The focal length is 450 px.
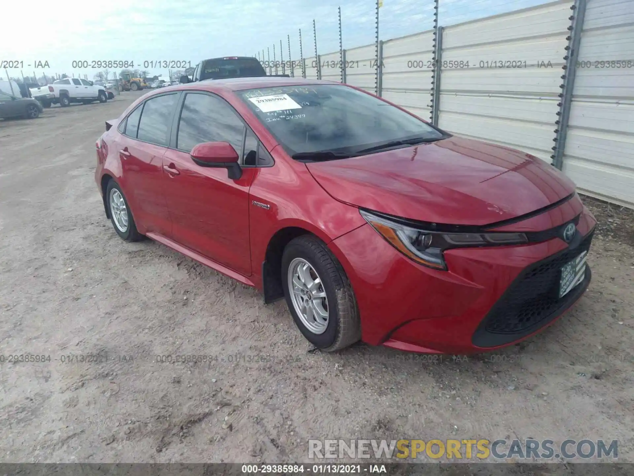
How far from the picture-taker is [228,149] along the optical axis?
2.90 m

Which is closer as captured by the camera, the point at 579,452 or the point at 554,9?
the point at 579,452

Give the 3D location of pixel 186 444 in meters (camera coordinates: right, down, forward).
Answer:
(-0.65, 1.02, 2.24)

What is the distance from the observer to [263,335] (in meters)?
3.12

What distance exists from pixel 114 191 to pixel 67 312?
5.54ft

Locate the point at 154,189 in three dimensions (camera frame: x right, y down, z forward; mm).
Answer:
(-1424, -426, 3951)

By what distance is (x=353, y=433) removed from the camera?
7.39 feet

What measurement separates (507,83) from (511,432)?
567 cm

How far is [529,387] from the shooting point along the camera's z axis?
2443 mm

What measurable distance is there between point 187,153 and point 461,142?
208 centimetres

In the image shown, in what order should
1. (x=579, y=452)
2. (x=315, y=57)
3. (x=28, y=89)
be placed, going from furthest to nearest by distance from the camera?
(x=28, y=89) > (x=315, y=57) > (x=579, y=452)

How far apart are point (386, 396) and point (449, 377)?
40 centimetres

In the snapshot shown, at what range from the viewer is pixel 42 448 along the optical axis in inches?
89.4

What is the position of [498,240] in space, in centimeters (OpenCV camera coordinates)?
(87, 1, 218)

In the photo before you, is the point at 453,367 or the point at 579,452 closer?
the point at 579,452

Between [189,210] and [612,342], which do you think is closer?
[612,342]

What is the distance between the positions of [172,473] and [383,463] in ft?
3.21

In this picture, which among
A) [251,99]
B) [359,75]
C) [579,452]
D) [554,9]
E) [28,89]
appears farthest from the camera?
[28,89]

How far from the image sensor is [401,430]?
2.25 meters

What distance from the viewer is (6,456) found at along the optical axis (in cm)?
223

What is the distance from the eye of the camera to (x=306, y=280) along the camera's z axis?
277 cm

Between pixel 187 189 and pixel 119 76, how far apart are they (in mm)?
61795

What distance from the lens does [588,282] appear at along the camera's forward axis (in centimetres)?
281
